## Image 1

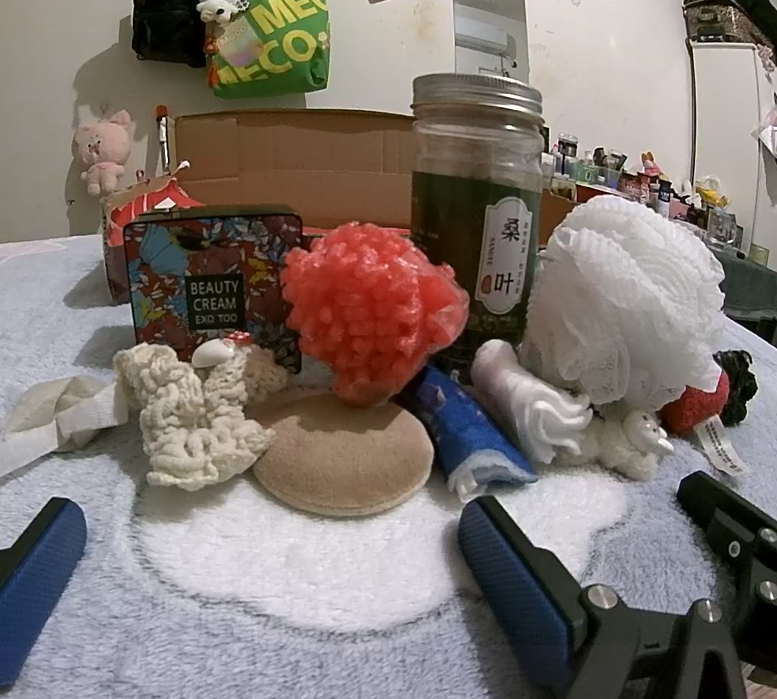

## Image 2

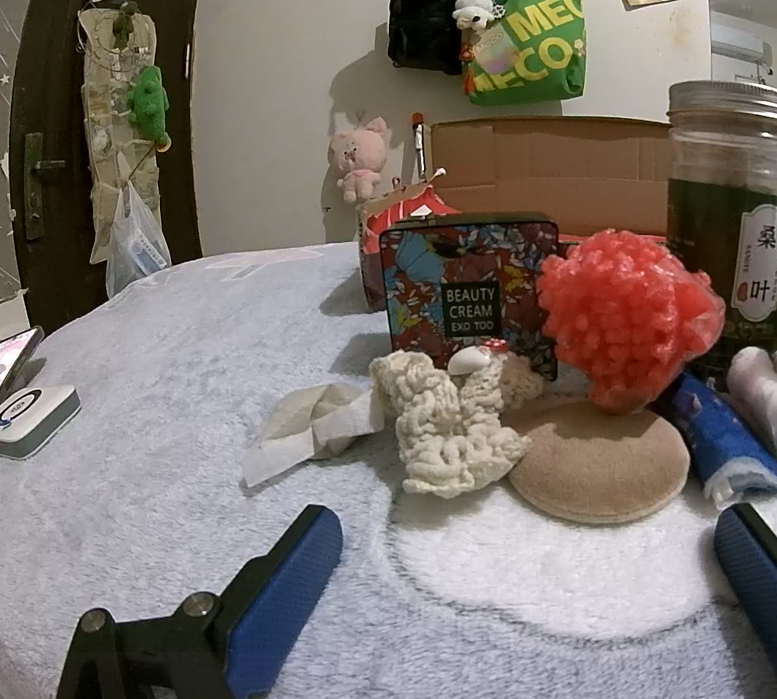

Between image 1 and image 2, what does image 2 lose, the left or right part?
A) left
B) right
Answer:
B
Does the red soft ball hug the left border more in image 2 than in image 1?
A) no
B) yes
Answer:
A
